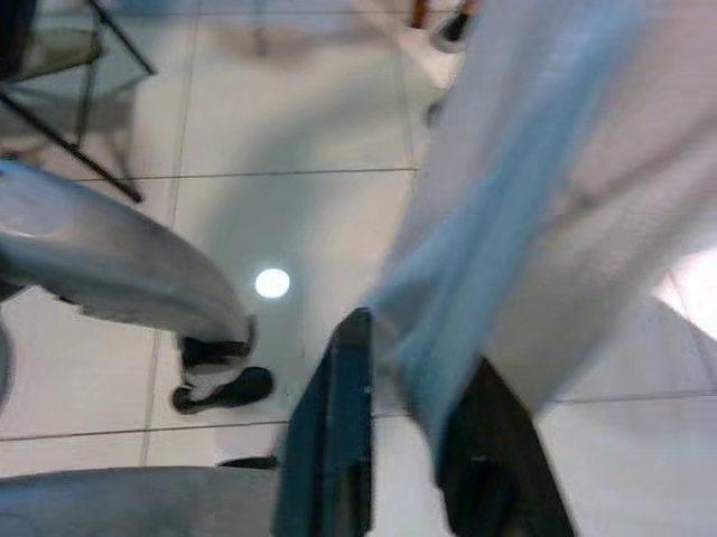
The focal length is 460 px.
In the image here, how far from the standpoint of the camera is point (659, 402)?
0.804 metres

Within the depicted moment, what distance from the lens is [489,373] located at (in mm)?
78

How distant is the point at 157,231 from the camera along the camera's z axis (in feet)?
1.167

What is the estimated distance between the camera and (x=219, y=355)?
0.479 meters

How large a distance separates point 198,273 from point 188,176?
692 mm

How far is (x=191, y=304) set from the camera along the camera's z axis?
383 mm

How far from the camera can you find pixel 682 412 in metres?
0.799

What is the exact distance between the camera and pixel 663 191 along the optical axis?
7.3 centimetres

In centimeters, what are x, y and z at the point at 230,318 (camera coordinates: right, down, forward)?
(-12.8, 5.7, 44.3)

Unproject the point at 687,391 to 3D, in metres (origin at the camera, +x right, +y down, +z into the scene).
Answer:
(0.587, 0.237, 0.809)

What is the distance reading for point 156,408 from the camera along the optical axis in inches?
30.94

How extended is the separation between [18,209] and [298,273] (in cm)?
64.5

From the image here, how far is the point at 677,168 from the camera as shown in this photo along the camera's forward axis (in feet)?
0.235

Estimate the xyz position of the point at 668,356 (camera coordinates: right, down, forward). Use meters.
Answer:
(0.566, 0.179, 0.828)

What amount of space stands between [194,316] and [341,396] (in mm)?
358

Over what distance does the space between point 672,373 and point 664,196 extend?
934 millimetres
